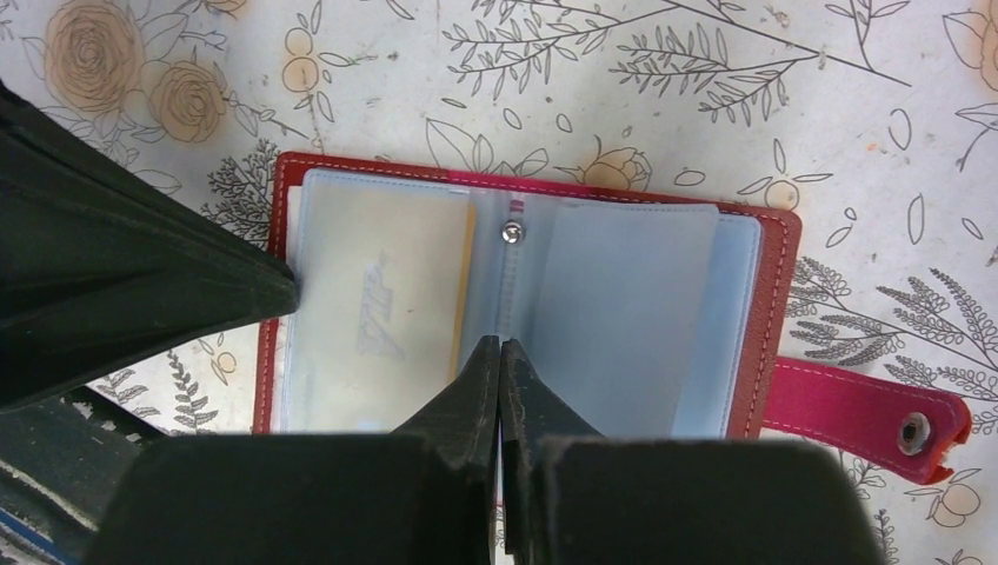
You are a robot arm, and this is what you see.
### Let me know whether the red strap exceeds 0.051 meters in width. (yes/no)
no

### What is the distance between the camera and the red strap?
approx. 0.138 meters

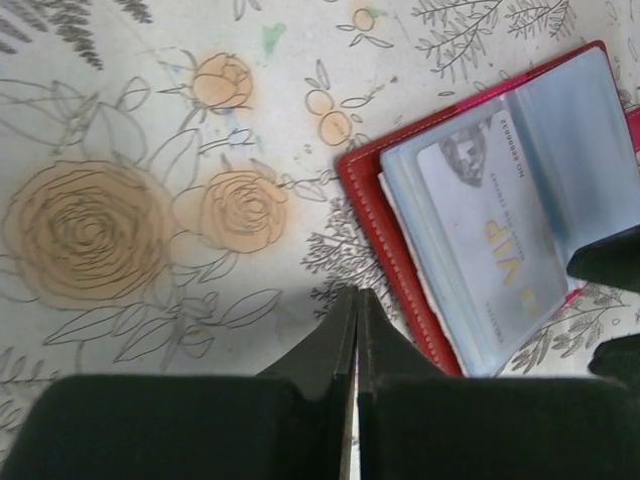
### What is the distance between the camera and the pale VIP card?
approx. 0.165 meters

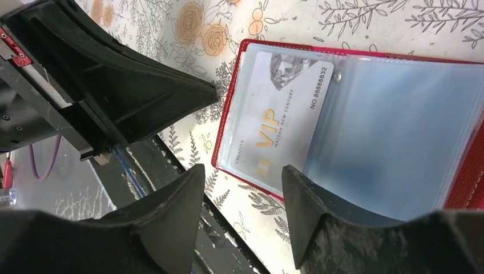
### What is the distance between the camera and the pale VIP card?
approx. 0.163 meters

